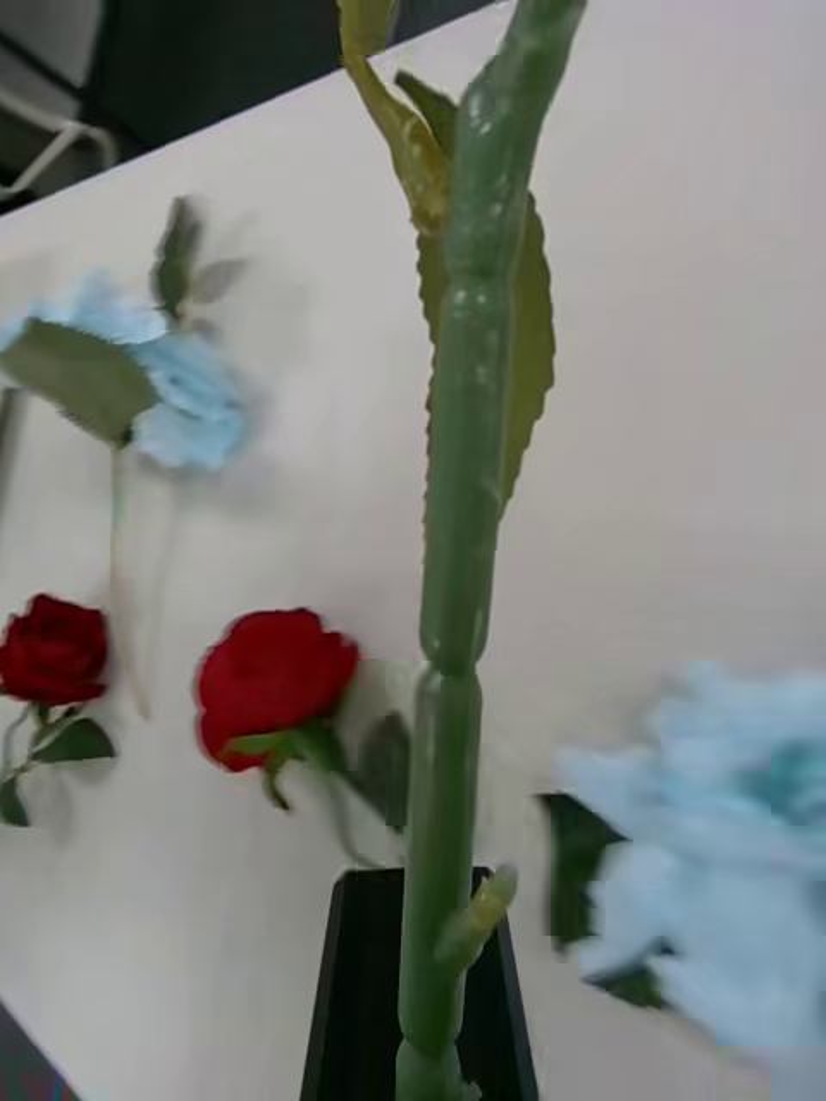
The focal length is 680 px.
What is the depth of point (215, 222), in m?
0.520
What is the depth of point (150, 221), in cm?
58.2
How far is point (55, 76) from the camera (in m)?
1.590
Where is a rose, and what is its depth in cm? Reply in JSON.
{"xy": [52, 651], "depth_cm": 47.4}
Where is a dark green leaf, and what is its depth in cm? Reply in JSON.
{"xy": [85, 740], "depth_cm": 48.9}
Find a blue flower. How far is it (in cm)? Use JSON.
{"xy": [727, 819], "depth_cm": 16.7}
